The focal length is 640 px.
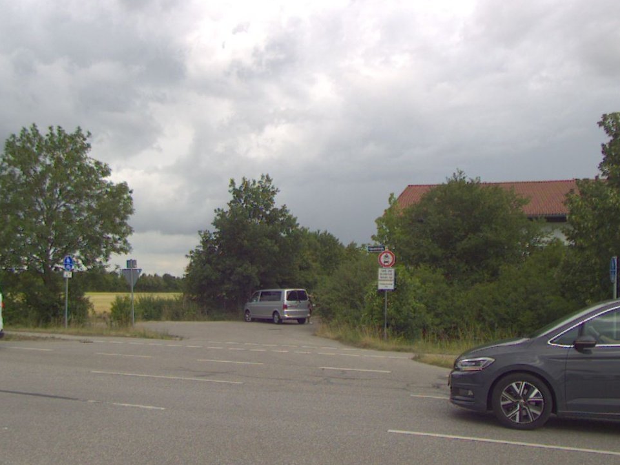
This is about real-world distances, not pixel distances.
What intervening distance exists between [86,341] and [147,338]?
2.28 m

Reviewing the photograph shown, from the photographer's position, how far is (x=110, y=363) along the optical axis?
500 inches

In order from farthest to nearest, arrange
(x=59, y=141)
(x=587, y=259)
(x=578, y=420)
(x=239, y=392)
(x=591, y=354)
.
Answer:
1. (x=59, y=141)
2. (x=587, y=259)
3. (x=239, y=392)
4. (x=578, y=420)
5. (x=591, y=354)

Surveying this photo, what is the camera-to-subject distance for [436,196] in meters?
30.2

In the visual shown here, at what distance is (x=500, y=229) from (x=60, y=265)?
1852cm

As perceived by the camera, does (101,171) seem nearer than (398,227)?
Yes

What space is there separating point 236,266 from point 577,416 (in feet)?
104

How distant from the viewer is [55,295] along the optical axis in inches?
1028

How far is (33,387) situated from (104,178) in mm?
20428

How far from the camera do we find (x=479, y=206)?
28903mm

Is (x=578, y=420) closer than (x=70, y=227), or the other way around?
(x=578, y=420)

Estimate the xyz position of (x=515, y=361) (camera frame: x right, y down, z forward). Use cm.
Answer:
(244, 150, 778)

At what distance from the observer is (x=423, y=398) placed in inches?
376

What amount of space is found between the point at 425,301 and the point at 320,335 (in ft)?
16.6

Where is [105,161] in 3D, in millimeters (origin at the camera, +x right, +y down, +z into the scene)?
(-9093, -3034, 27819)

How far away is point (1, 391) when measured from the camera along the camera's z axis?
8.49m

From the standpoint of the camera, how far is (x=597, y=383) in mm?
7458

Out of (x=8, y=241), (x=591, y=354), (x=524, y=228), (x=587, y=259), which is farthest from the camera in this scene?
(x=524, y=228)

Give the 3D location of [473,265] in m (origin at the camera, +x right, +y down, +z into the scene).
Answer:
(7.08, 1.44, 28.58)

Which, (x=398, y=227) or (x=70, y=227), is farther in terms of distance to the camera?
(x=398, y=227)

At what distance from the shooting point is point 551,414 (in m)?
7.53

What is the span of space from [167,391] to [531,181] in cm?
4340

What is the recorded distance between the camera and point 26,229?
24.1 meters
